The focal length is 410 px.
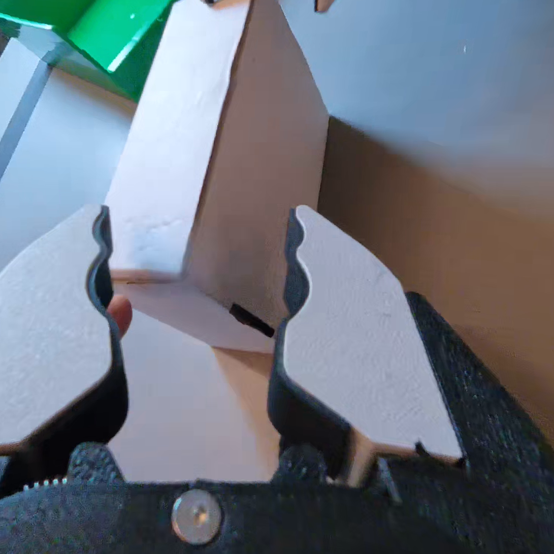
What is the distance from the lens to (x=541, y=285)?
0.195m

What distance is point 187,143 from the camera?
148mm

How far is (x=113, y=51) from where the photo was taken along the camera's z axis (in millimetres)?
408

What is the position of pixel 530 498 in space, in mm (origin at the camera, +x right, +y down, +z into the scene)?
(32, 29, 67)

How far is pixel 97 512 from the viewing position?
50mm

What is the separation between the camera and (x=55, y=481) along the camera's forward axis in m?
0.064

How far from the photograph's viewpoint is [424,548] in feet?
0.181

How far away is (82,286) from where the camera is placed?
85 mm

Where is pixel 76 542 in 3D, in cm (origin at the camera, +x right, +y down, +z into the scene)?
(-2.4, 3.0, 4.7)

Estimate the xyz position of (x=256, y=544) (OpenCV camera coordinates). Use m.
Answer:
(-0.004, 0.031, 0.051)

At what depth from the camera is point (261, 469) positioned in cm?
20.5

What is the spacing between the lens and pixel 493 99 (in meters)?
0.231
